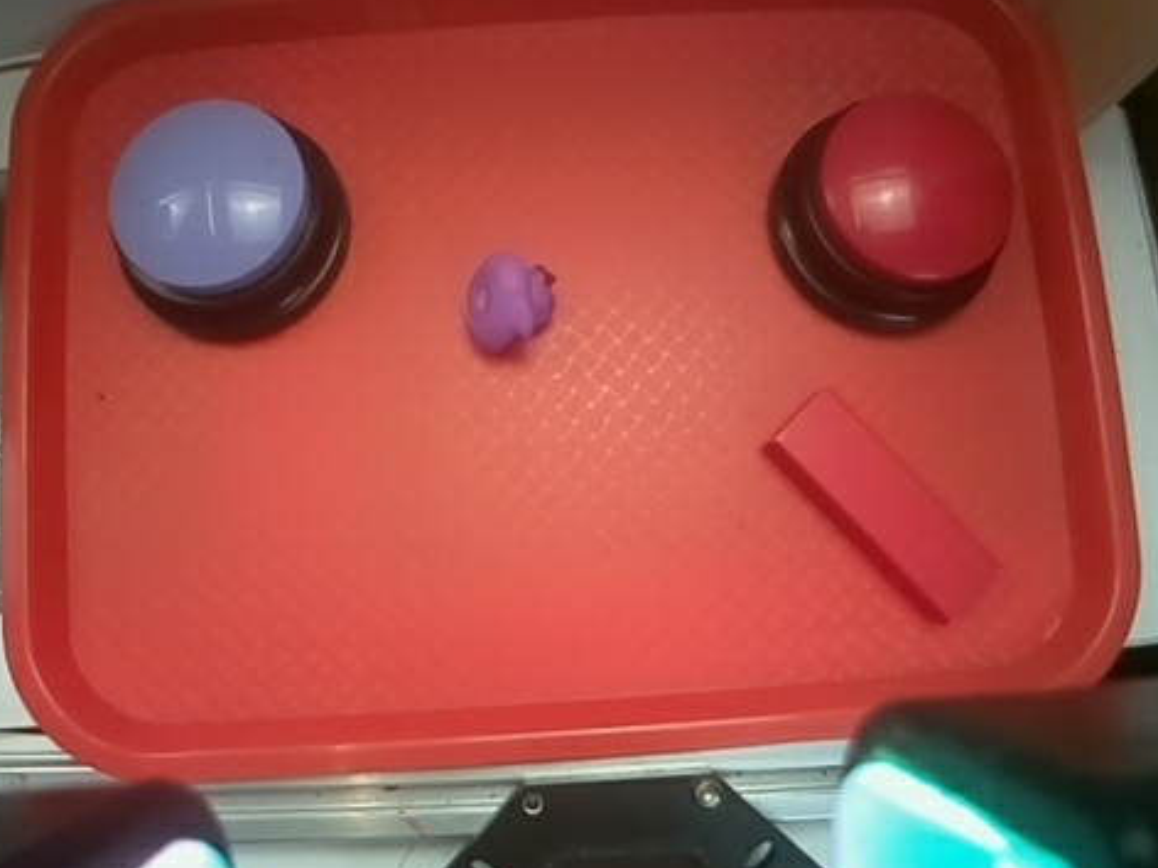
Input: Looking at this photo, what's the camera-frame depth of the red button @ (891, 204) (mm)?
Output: roughly 274 mm
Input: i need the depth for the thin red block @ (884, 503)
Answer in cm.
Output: roughly 28.4 cm
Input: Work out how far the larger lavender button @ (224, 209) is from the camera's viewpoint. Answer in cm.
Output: roughly 25.8 cm
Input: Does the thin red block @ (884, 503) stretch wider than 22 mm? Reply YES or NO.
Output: YES
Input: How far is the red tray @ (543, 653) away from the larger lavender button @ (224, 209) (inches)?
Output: roughly 7.2 in
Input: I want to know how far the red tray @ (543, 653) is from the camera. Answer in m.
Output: roughly 0.283 m
